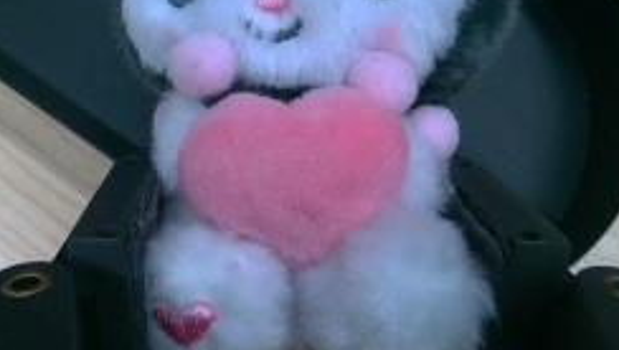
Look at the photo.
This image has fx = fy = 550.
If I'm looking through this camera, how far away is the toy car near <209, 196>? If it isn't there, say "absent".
absent
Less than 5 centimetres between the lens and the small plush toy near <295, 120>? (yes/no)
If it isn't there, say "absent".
No
